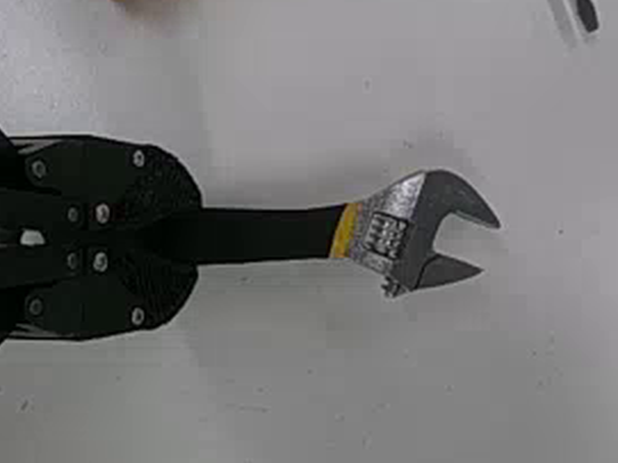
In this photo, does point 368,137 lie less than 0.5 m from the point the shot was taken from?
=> Yes
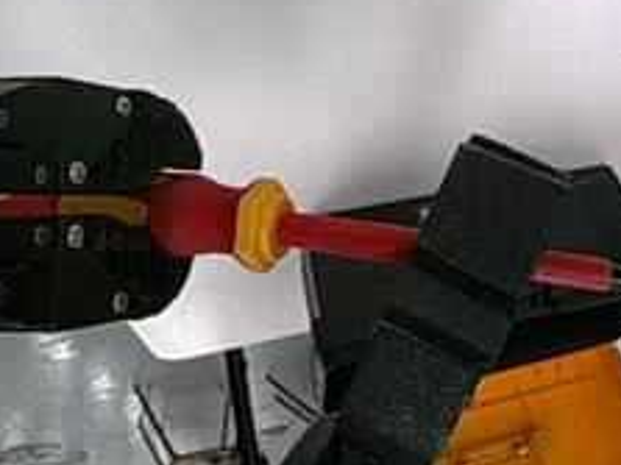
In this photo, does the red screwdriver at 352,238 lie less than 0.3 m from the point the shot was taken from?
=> Yes
